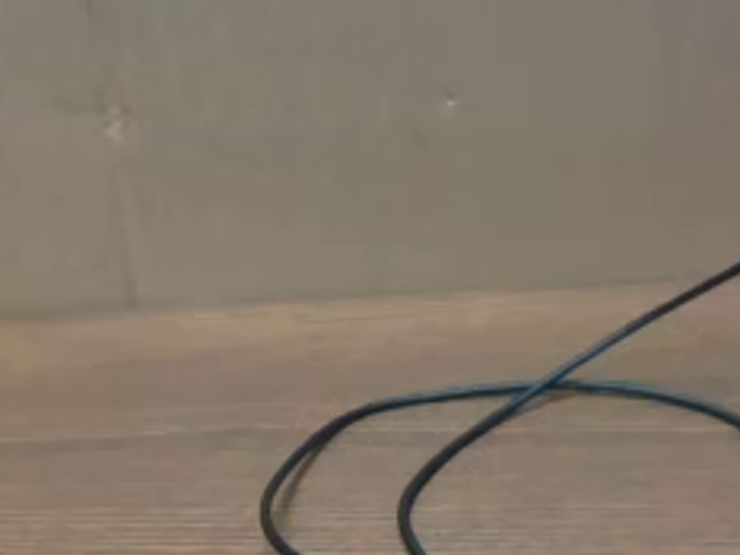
I want to know how far pixel [408, 172] is from the camera.
A) 37.5cm B) 60.7cm
Answer:
B
Compute the depth difference, pixel [325, 277] minus pixel [582, 486].
A) 32.0cm B) 53.1cm C) 19.3cm D) 11.7cm
Answer:
C
Report the point-to-point distance between pixel [325, 277] and pixel [452, 55].
A) 26.1cm B) 14.6cm
Answer:
B
Depth to pixel [195, 220], please.
A) 61.6cm B) 106.8cm
Answer:
A
